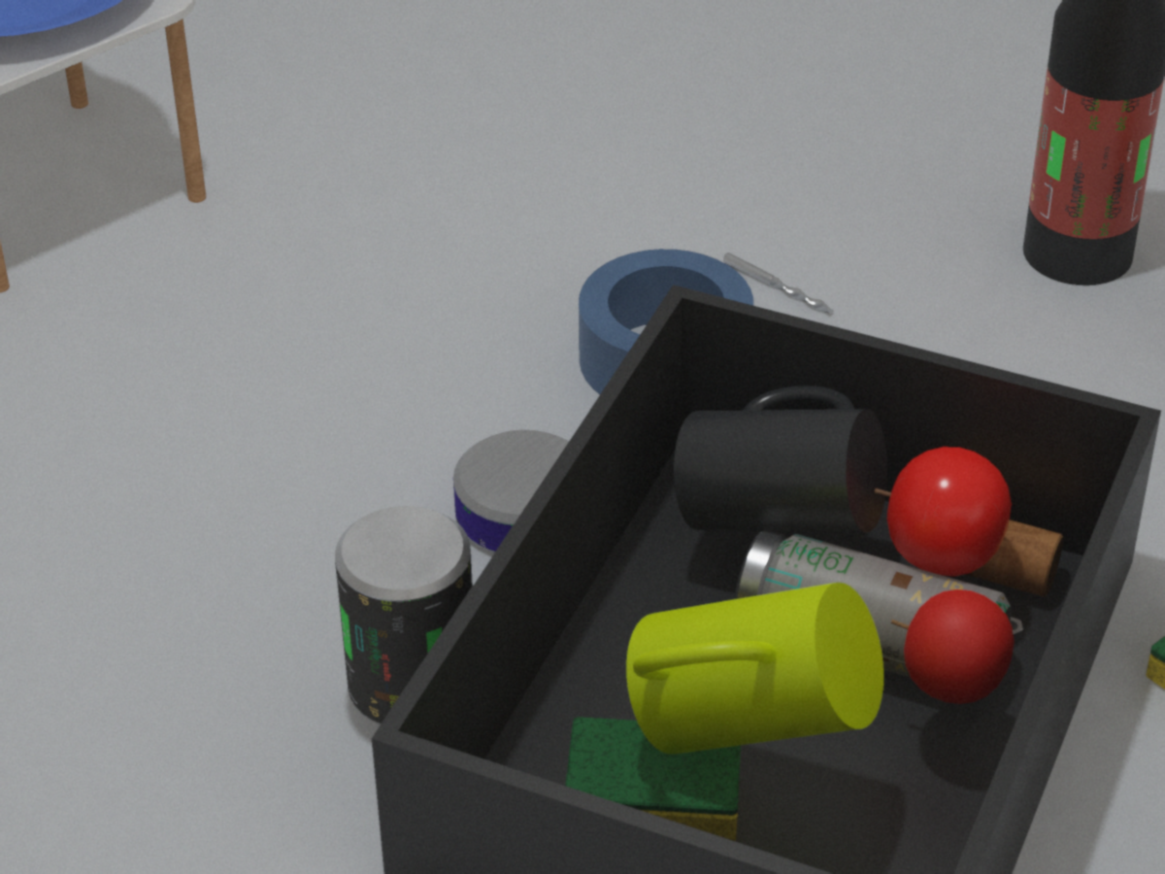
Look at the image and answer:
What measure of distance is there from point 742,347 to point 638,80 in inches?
17.85

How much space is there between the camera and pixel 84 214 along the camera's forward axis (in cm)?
177.2

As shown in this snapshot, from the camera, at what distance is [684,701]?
50.34 inches

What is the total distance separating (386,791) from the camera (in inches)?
49.42

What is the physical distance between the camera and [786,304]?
1687mm

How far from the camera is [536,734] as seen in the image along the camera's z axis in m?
1.39

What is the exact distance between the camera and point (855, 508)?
55.40 inches

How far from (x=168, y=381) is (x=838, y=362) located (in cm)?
45.0

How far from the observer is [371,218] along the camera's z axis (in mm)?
1765

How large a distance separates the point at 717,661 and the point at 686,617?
0.04 metres

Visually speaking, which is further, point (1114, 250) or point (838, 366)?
point (1114, 250)

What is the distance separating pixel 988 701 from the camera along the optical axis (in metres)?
1.41

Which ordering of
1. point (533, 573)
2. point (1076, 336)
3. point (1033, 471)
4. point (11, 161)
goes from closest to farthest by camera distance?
point (533, 573) < point (1033, 471) < point (1076, 336) < point (11, 161)

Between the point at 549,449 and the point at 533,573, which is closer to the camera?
the point at 533,573

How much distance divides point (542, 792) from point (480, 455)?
0.36 meters

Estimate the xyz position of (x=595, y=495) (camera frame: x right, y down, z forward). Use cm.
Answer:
(0.8, 3.4, 144.1)

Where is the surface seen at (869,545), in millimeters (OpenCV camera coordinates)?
(174, 65, 1504)
